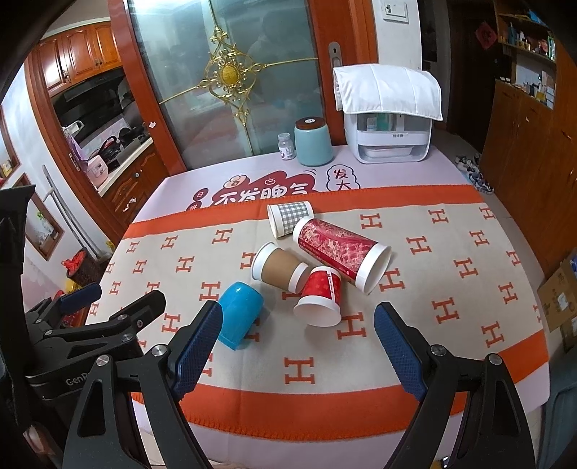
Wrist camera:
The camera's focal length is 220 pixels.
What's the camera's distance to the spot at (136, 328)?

10.4 centimetres

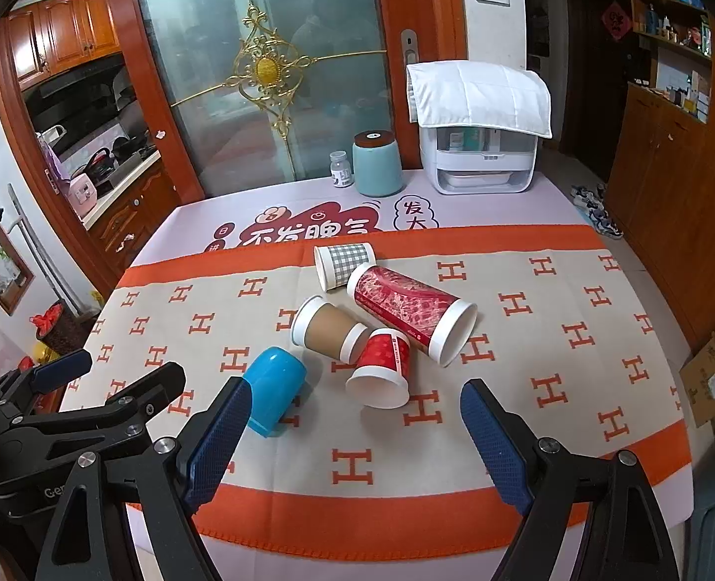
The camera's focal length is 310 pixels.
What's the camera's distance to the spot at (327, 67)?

62.9 centimetres

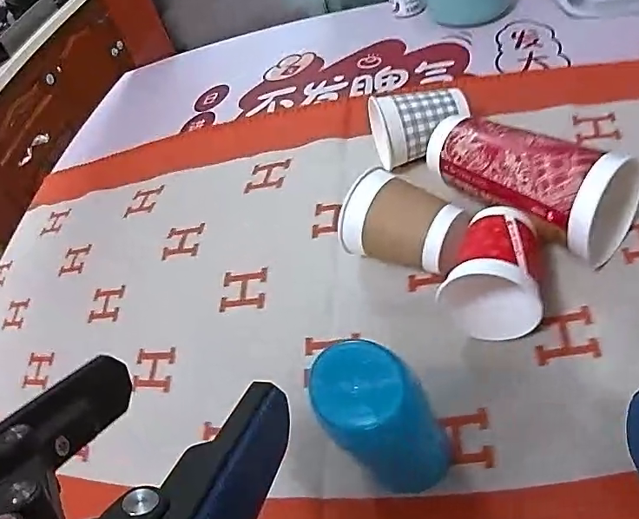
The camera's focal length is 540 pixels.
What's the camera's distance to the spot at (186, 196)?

62.5 centimetres

